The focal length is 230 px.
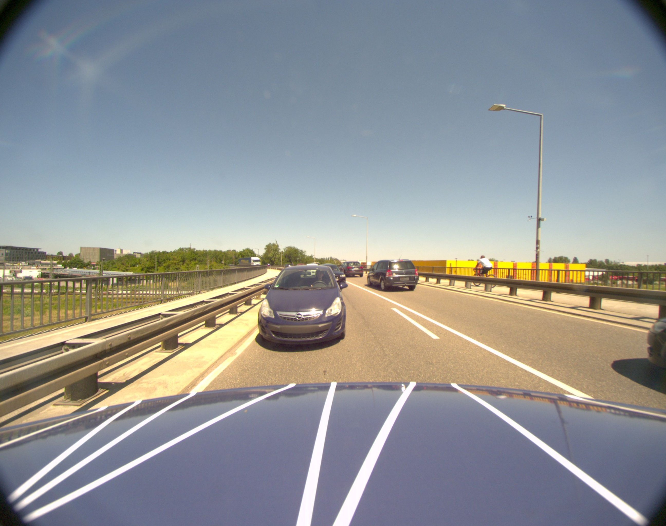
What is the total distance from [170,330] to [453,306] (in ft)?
26.9

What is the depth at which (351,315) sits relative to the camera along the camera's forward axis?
7379 mm

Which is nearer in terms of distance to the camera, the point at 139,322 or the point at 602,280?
the point at 139,322

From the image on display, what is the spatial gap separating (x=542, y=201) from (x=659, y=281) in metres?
5.56

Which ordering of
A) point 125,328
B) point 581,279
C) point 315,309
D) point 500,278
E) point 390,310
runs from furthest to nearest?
point 500,278
point 581,279
point 390,310
point 125,328
point 315,309

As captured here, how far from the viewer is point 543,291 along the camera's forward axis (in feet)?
25.1

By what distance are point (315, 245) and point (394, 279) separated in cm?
5535

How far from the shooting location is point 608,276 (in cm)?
833

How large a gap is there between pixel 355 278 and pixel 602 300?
57.3 feet

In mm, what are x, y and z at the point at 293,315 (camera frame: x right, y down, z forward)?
(-702, 852, 4011)

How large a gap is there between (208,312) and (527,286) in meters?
9.91

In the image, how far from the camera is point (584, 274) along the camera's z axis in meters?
8.94

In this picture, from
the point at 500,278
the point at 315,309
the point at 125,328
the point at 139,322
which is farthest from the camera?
the point at 500,278

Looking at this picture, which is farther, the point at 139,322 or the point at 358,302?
the point at 358,302

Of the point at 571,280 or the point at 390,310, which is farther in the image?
the point at 571,280

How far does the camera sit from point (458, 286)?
1381 cm

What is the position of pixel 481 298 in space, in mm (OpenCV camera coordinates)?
(6090, 1342, 9670)

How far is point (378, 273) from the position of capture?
41.7 feet

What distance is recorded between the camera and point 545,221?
36.0ft

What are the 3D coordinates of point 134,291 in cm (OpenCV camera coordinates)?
(-557, 73, 651)

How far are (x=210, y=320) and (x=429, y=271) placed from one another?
63.0 feet

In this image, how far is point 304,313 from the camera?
4121 millimetres

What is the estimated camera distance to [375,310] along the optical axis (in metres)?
7.93
